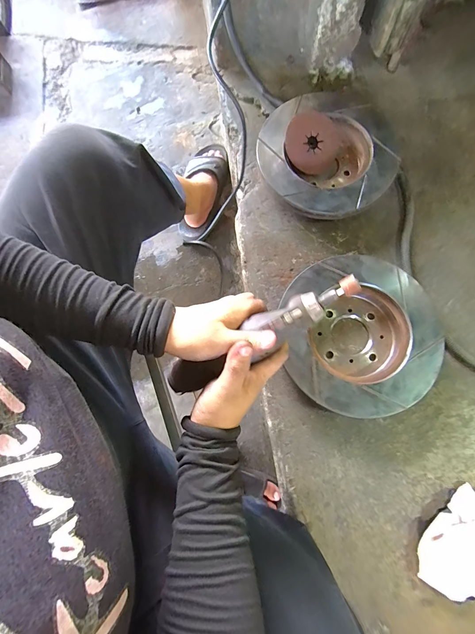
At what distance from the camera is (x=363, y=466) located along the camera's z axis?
1.510 feet

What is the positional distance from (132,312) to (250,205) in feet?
1.264

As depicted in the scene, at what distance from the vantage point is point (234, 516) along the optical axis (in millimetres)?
255

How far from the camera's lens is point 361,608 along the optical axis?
16.47 inches

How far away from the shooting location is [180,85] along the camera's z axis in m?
0.922

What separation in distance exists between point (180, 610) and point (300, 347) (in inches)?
12.94

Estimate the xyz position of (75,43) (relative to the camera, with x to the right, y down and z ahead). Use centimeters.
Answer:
(-55.6, -93.8, 100.9)

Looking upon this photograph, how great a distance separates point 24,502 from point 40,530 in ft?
0.056

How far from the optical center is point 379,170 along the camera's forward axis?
1.718 ft

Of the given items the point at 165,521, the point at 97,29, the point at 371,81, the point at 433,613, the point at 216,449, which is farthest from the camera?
the point at 97,29

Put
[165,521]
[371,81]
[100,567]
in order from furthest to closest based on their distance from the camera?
[371,81] → [165,521] → [100,567]

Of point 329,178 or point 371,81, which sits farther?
point 371,81

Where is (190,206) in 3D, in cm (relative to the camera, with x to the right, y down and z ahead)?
(-11.0, -26.1, 69.5)

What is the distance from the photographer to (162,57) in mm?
954

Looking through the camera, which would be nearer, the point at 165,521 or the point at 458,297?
the point at 165,521

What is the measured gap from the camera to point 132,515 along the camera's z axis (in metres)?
0.309

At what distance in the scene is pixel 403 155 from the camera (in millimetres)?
594

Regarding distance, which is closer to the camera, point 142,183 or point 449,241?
point 142,183

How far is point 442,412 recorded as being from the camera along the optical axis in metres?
0.475

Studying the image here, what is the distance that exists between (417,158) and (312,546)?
70.1 cm

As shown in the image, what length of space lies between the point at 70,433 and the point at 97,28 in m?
1.399

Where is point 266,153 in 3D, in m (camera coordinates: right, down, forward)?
(0.054, -0.303, 0.544)

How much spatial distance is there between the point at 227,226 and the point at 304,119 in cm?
31.8
